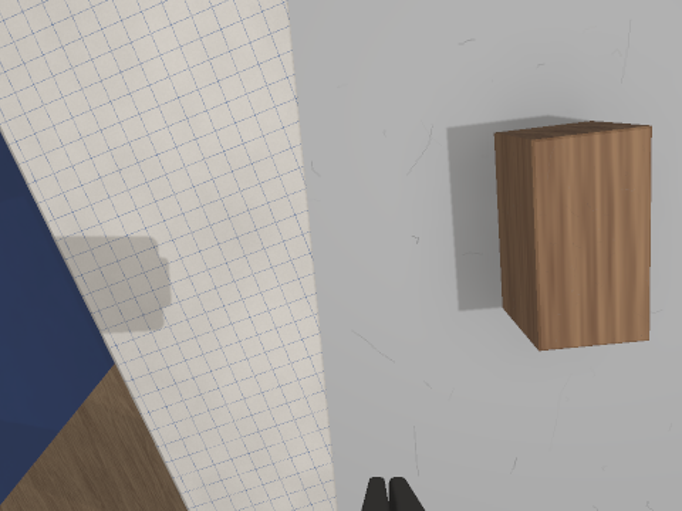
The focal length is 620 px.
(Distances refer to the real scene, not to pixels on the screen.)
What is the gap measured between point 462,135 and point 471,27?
0.040m

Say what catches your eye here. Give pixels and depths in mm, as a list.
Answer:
- block [576, 232]: 207 mm

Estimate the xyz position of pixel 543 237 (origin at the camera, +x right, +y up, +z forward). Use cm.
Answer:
(6.6, 0.6, 20.7)

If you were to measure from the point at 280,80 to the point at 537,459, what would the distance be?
19.7 cm

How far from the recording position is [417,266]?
258mm

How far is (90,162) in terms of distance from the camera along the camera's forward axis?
0.245 m

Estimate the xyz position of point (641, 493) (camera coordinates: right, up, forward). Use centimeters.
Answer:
(13.4, -10.6, 28.6)

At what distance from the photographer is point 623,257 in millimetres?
210

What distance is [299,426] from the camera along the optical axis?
27.6 cm

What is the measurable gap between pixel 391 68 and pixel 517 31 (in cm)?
4.8

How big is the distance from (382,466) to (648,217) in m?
0.153

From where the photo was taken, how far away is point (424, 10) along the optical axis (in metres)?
0.234

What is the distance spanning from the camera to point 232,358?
267mm

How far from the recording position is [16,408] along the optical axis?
2.212ft

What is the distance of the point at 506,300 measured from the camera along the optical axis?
25.4cm
